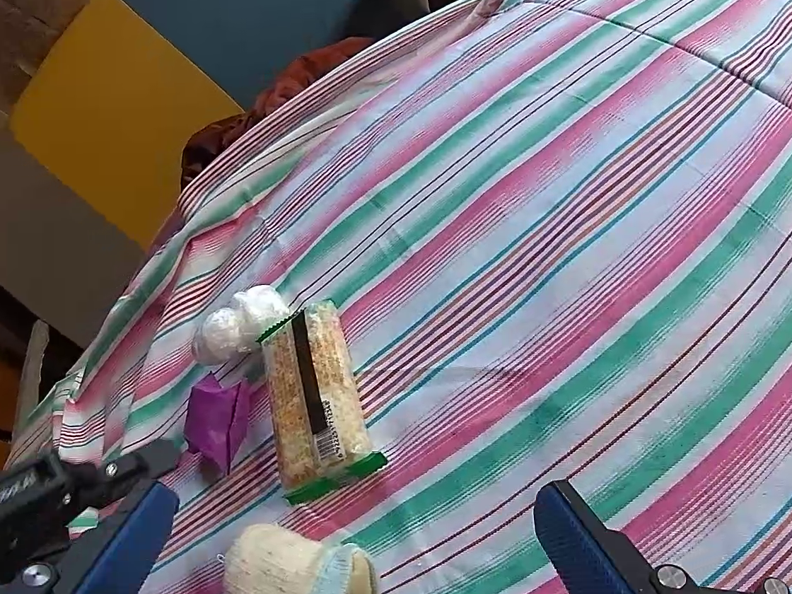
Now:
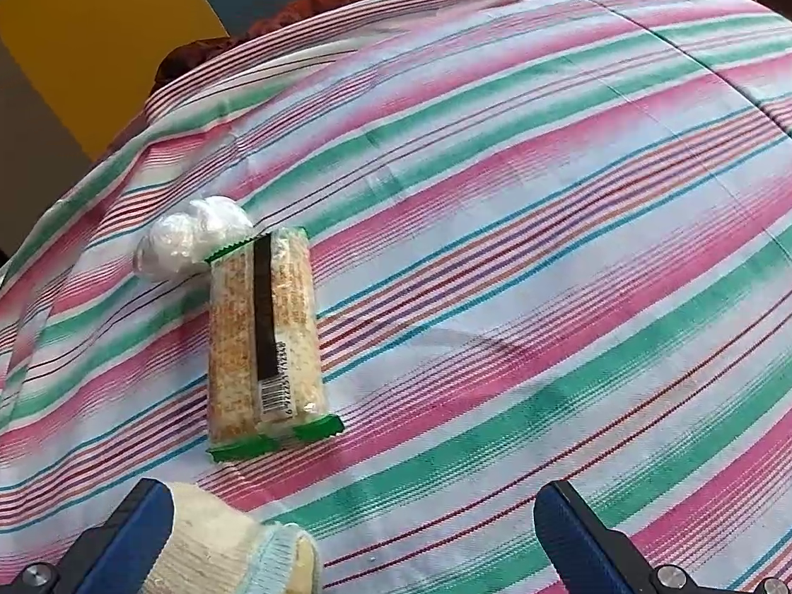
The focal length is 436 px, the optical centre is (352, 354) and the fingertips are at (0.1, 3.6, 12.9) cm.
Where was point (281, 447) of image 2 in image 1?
[341, 485]
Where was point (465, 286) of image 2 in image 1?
[470, 326]
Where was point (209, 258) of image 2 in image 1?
[258, 339]
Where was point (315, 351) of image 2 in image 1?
[355, 402]
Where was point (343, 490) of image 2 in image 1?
[391, 512]
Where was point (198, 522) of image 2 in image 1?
[277, 551]
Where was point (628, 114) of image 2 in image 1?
[595, 120]
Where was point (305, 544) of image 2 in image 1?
[359, 558]
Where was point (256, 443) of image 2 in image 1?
[319, 484]
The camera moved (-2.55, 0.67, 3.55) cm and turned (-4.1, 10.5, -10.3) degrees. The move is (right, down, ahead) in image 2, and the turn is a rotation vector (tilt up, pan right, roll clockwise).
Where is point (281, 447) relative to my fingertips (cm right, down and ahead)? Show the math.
In image 1: (341, 485)
Lens distortion: small
Corrected for the turn = (341, 485) rotated by (4.1, -10.5, 10.3) degrees = (240, 443)
Parallax in x = 240 - 281 = -41 px
Pixels from centre = 240 - 352 = -112 px
Depth = (focal length * move right - pixels from centre * move ahead) / parallax = (436 * (-2.55) - (-112) * 3.55) / (-41) = (-1111.8 - (-397.6)) / (-41) = -714.2 / (-41) = 17.4 cm
Right of the camera = (x - centre x) * depth / focal length = (281 - 352) * 17.4 / 436 = -2.8 cm
Down from the camera = (y - centre y) * depth / focal length = (447 - 354) * 17.4 / 436 = 3.7 cm
Offset = (right, down, depth) - fingertips = (-2.8, 3.7, 17.4) - (0.1, 3.6, 12.9) = (-2.9, 0.1, 4.5) cm
Between the fingers? no
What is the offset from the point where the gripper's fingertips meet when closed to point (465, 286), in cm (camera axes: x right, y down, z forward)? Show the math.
In image 1: (470, 326)
Lens distortion: small
Corrected for the turn = (470, 326) rotated by (4.1, -10.5, 10.3) degrees = (394, 310)
Parallax in x = 394 - 465 = -71 px
Pixels from centre = 394 - 352 = 42 px
Depth = (focal length * move right - pixels from centre * move ahead) / parallax = (436 * (-2.55) - 42 * 3.55) / (-71) = (-1111.8 - 149.1) / (-71) = -1260.9 / (-71) = 17.8 cm
Right of the camera ≈ 4.8 cm
Down from the camera ≈ -2.9 cm
Offset = (right, down, depth) - fingertips = (4.8, -2.9, 17.8) - (0.1, 3.6, 12.9) = (4.7, -6.5, 4.9) cm
Between the fingers? no
